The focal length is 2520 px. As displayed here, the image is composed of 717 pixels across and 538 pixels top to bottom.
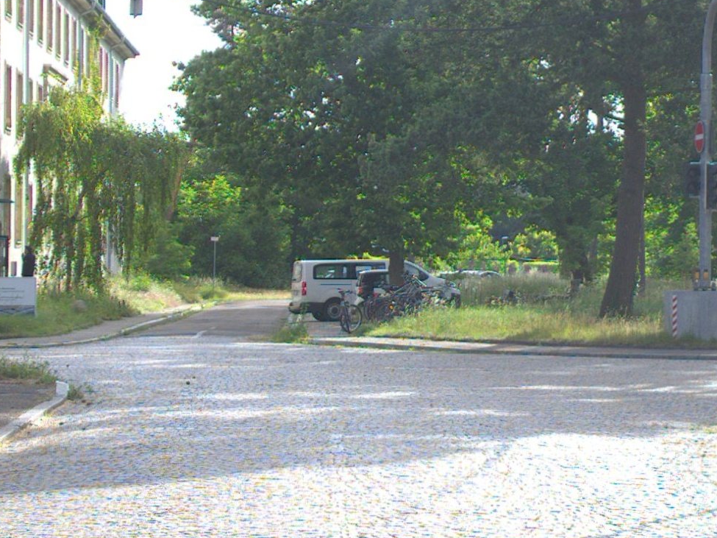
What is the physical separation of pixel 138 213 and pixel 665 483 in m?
59.3

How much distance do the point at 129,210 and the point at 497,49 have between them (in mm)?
26491

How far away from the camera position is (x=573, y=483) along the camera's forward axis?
60.7 feet

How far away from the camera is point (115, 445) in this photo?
2280 cm

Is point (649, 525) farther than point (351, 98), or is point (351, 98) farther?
point (351, 98)

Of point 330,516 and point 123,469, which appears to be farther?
point 123,469

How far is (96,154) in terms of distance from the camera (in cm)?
7740

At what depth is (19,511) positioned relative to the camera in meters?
16.4

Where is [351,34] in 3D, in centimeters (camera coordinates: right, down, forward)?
(-17, -600, 6525)

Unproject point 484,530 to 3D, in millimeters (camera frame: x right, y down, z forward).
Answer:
(755, 1559, 15125)

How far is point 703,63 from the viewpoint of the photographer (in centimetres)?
5269

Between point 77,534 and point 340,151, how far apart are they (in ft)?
170

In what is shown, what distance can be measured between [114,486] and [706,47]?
33.7 meters

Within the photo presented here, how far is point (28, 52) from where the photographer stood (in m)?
78.0

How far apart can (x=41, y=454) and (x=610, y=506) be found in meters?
6.91

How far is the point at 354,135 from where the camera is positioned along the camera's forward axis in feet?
216

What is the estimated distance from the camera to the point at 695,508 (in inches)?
660

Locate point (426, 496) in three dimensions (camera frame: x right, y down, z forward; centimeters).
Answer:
(47, 154, 1714)

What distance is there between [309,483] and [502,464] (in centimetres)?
251

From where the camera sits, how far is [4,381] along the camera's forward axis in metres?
30.4

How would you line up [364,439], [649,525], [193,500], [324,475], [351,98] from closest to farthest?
[649,525] → [193,500] → [324,475] → [364,439] → [351,98]

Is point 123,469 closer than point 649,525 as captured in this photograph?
No

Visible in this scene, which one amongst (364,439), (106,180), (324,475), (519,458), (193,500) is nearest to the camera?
(193,500)
